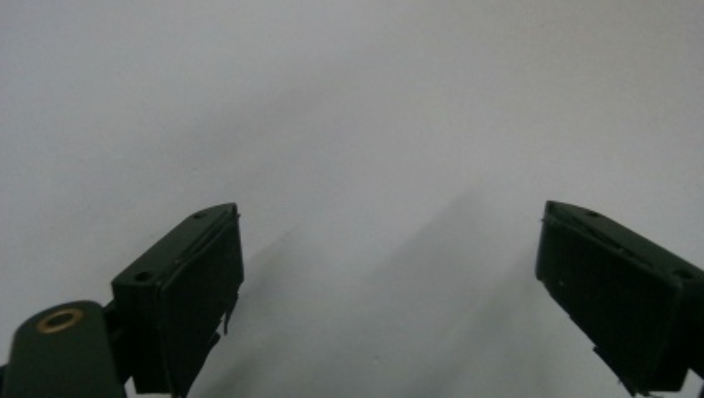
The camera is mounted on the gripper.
What distance separates point (218, 78) from the camera (centimeters)? No need to be exact. 15 cm
camera to point (472, 302) distance pls
(Unit: centimeters) No need to be exact. 11 cm
What's the depth of point (362, 118) in this frame (centimeters)? No need to be exact. 14 cm
What's the spatial distance between point (248, 143) and point (392, 174) (centimeters)? No need to be exact. 6 cm
Is point (392, 174) further back in the scene than point (674, 264)? Yes or no? yes
what is distance of point (248, 143) to the camera
(Unit: centimeters) No need to be exact. 13 cm
How far do you reckon point (674, 264) is from point (218, 78) (centimeters)? No need to be exact. 15 cm
